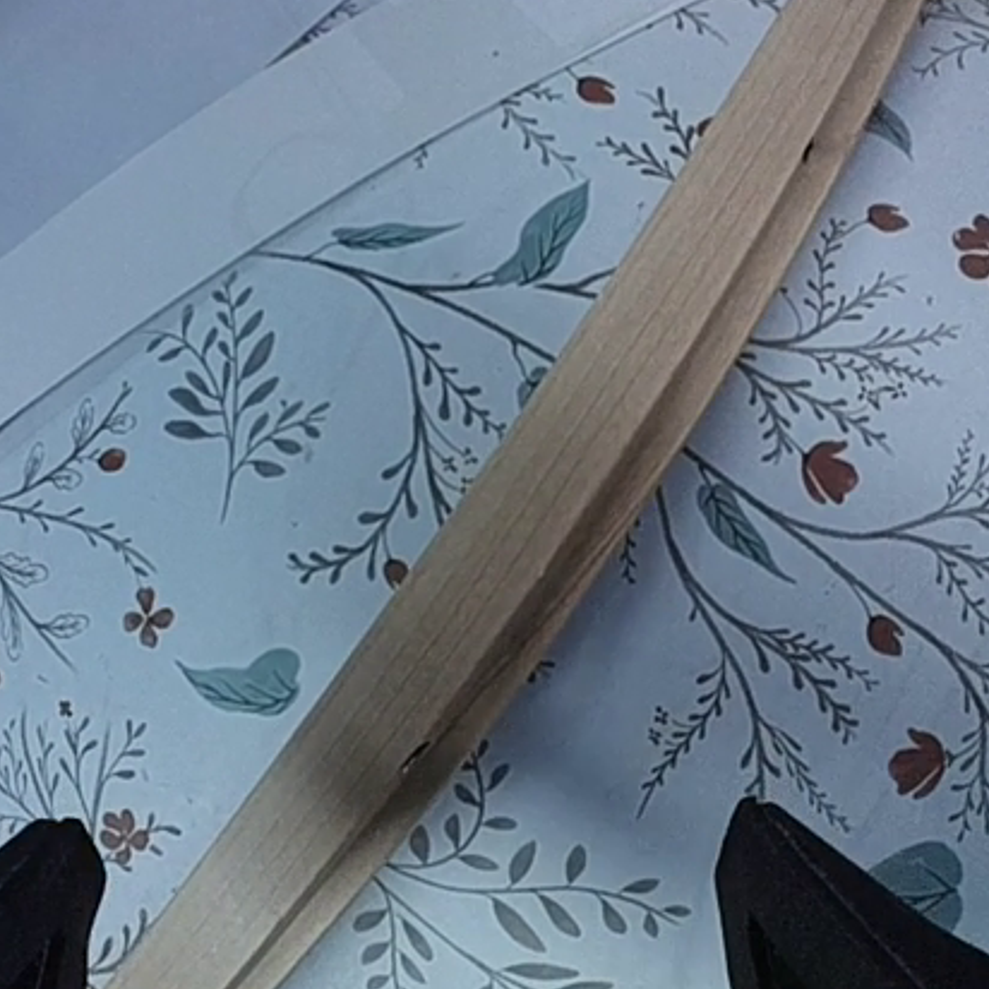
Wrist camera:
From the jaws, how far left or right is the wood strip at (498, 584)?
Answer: right: 1.5cm
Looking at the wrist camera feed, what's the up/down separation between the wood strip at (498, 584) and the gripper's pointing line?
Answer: up: 1.6cm
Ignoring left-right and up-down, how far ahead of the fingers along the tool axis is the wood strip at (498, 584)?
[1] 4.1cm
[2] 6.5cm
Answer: 1
